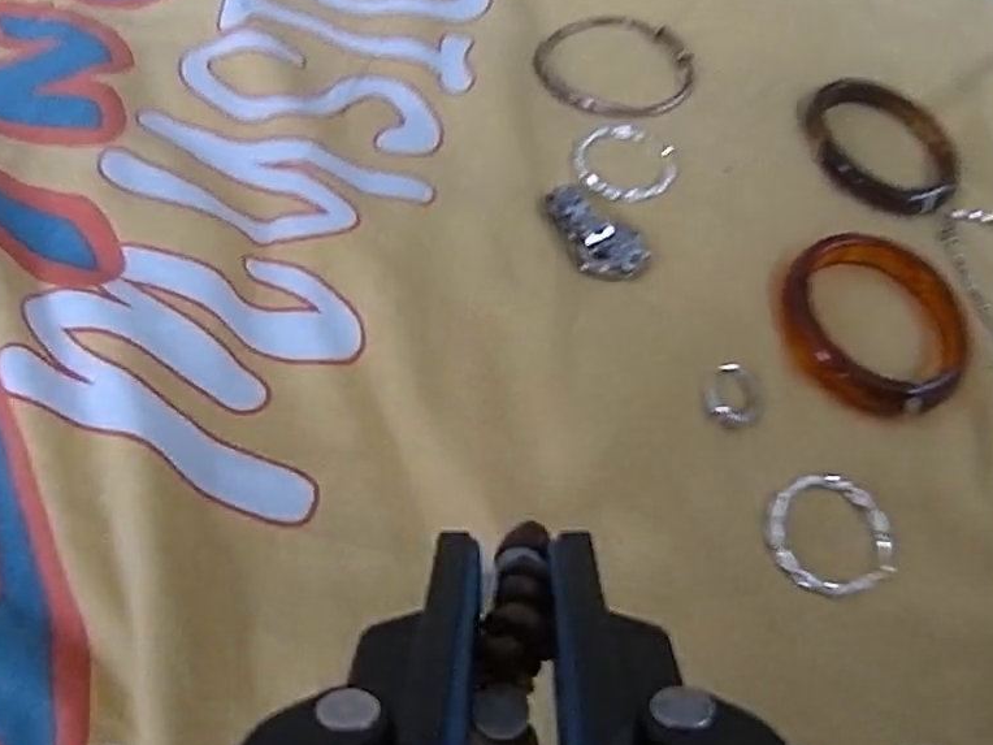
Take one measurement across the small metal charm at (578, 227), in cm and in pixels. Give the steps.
True span ≈ 4.3 cm
Opposite edges: (544, 202), (638, 273)
Span in pixels = √((638 − 544)² + (273 − 202)²) = 118 px
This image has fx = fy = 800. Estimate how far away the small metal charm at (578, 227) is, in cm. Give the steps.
Depth = focal length × true span / span in pixels = 800 × 4.3 / 118 = 29.2 cm
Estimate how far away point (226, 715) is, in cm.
16.7
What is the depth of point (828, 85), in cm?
33.3
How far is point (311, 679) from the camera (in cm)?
17.7
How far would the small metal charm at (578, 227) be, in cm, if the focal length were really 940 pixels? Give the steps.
Depth = focal length × true span / span in pixels = 940 × 4.3 / 118 = 34.3 cm
